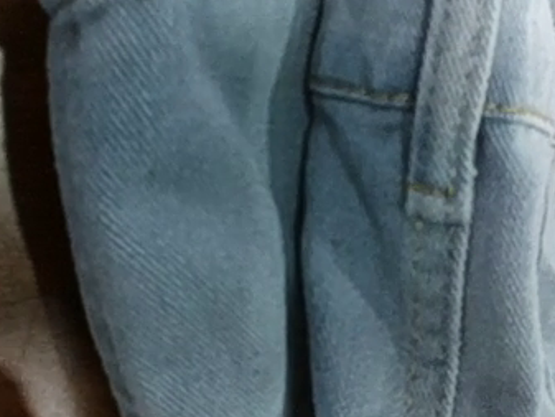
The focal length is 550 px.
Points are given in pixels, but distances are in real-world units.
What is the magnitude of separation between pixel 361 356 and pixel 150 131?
0.06 m

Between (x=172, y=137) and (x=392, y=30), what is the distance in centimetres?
4.3

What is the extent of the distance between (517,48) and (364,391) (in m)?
0.07

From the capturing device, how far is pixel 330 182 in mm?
106

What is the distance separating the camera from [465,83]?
92 mm

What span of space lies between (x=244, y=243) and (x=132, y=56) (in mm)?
37

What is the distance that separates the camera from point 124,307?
88mm

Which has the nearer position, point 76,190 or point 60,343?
point 76,190

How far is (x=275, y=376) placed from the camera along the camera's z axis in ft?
0.34

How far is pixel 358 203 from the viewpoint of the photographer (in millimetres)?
104

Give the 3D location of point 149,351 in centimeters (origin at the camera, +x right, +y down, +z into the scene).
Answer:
(-2.2, 2.4, 9.1)

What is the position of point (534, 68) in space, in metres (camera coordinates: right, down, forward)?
(0.049, -0.027, 0.095)

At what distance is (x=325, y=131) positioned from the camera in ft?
0.35

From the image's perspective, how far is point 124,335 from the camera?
89mm

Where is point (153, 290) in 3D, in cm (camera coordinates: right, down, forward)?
(-2.0, 1.4, 8.9)

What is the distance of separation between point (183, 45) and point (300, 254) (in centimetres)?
4.7

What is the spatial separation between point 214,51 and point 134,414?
0.07 metres

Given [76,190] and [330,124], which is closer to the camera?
[76,190]

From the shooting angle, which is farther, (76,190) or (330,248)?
(330,248)

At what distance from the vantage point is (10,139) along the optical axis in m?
0.10

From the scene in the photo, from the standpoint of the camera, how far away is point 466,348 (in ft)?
0.33
